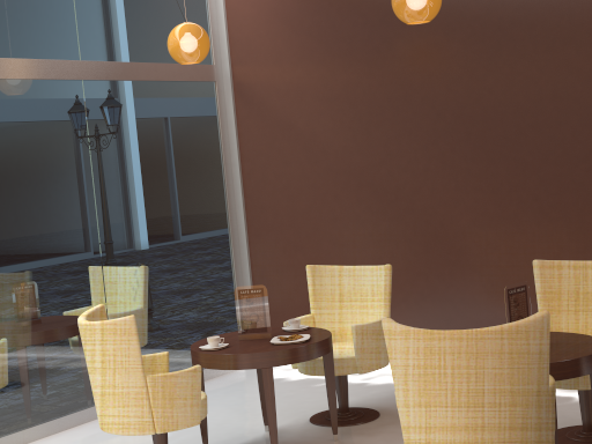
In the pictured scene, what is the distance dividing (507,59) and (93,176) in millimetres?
3139

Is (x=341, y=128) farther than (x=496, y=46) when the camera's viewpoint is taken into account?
Yes

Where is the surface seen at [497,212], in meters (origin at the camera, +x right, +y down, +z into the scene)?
(1.47, -0.07, 7.51)

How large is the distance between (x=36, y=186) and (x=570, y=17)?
12.7ft

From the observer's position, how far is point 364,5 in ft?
26.4

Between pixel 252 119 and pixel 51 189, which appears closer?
pixel 51 189

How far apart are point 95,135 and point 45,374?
1.80 meters

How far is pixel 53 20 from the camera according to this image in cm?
738

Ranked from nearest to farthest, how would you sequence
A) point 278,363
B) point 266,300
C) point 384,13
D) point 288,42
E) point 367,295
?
point 278,363 → point 266,300 → point 367,295 → point 384,13 → point 288,42

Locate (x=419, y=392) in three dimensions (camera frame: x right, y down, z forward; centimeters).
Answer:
(53, 74, 443)

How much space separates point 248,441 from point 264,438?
0.11m

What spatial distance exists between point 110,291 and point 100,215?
0.58 m

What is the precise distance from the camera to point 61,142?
739cm

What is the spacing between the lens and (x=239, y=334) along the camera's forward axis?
6.37 meters

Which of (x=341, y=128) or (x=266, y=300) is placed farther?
(x=341, y=128)

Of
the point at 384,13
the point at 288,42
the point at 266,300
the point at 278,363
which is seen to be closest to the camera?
the point at 278,363

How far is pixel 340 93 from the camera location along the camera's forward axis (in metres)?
8.26

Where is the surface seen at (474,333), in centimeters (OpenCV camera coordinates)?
(74, 46, 427)

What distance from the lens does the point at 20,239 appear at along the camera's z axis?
277 inches

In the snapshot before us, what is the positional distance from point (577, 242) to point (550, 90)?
106cm

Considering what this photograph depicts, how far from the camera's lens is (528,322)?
431cm

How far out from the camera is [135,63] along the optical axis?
803 cm

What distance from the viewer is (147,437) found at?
6.88 metres
